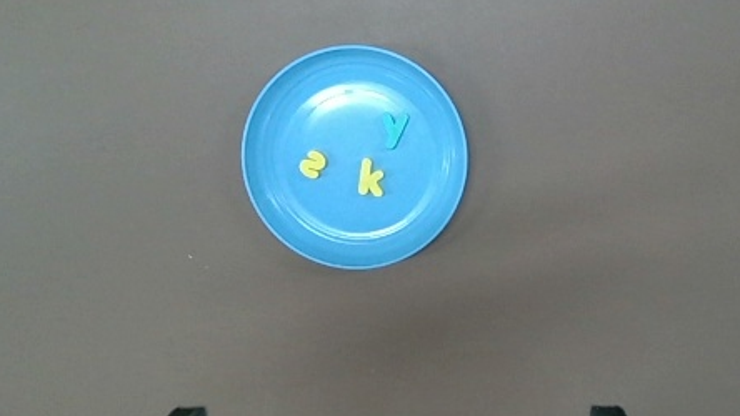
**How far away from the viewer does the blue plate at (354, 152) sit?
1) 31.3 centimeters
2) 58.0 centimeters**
2

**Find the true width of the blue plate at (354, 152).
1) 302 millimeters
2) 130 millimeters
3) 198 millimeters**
3

